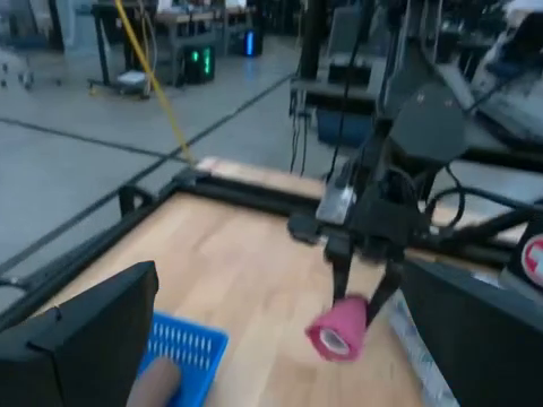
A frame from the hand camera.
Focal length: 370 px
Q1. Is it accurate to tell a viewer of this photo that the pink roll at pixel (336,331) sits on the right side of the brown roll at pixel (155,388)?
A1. Yes.

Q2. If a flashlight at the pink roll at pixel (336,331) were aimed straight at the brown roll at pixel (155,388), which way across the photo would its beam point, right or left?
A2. Left.

